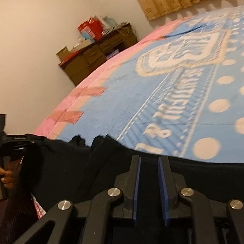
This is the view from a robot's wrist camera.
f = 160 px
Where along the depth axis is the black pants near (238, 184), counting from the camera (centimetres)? 10.8 cm.
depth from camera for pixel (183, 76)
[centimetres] 32.8 cm.
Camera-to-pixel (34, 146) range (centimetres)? 40.3 cm.
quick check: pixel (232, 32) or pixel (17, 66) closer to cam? Pixel (232, 32).
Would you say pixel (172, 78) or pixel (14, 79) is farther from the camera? Pixel (14, 79).
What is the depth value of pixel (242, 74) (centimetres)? 21.9 cm.
